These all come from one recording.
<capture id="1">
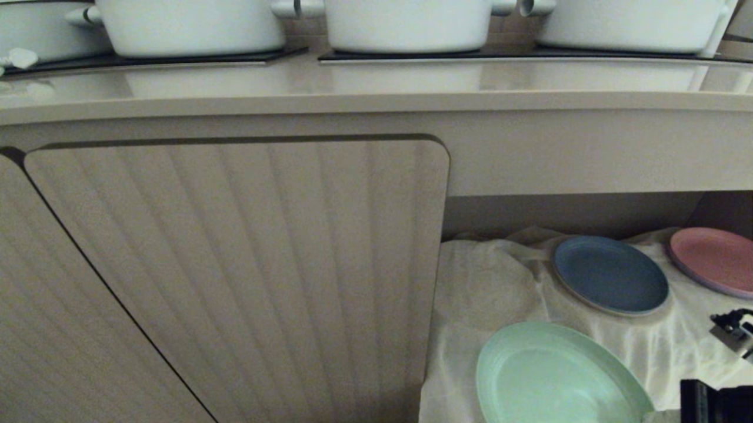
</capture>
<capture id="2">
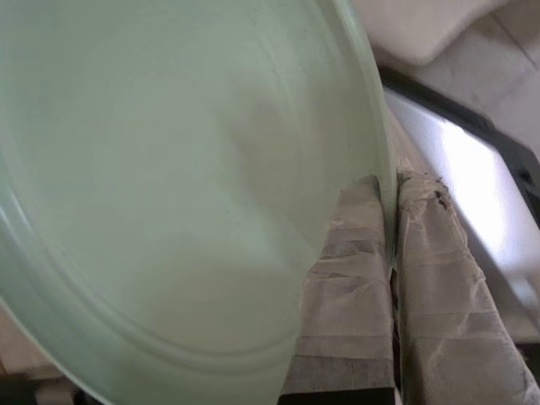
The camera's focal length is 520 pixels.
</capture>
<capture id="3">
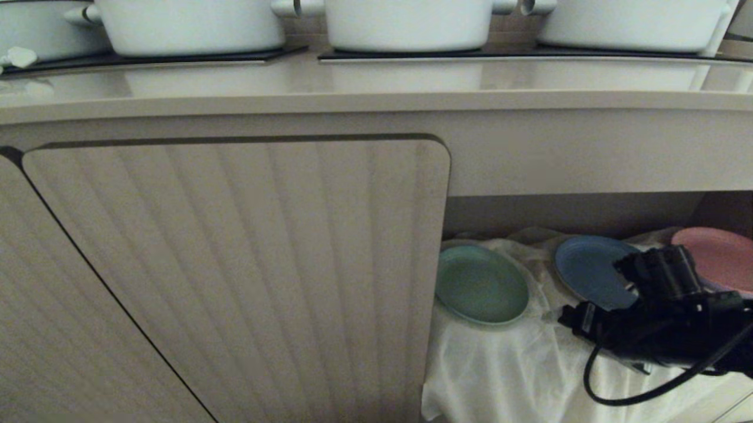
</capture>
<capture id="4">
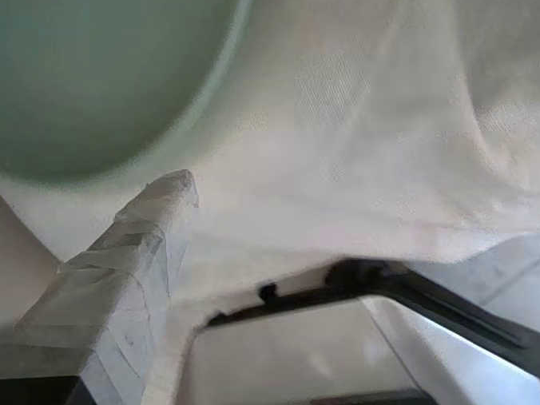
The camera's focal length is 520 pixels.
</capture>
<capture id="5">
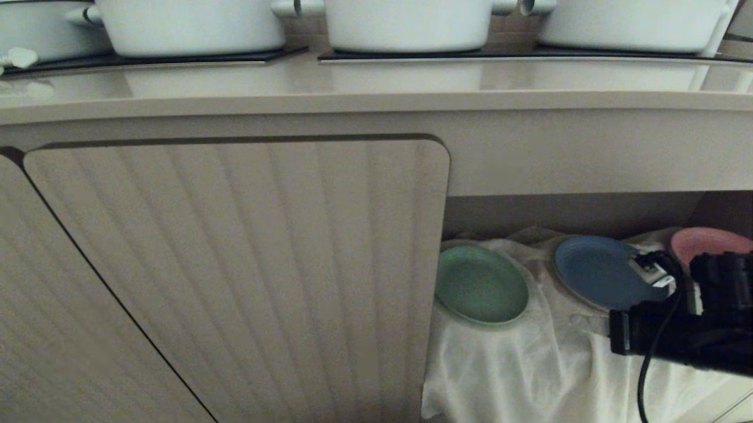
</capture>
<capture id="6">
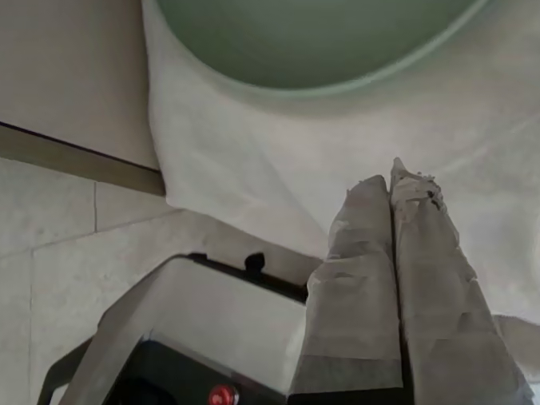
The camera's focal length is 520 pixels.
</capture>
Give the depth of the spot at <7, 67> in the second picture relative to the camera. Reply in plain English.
21.3 cm or so.
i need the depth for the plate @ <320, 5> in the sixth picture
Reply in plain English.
It's 24.0 cm away.
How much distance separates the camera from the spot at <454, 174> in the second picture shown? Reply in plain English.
Estimated at 45.4 cm.
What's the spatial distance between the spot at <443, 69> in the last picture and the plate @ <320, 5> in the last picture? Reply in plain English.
It's about 7.2 cm.
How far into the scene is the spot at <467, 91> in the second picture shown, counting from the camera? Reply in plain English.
Estimated at 66.5 cm.
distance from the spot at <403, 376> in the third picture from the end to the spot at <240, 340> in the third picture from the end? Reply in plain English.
18.4 cm or so.
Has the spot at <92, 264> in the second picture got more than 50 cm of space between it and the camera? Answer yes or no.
No
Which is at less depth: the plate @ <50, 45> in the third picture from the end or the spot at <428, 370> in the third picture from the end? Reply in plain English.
The plate @ <50, 45> in the third picture from the end, it seems.
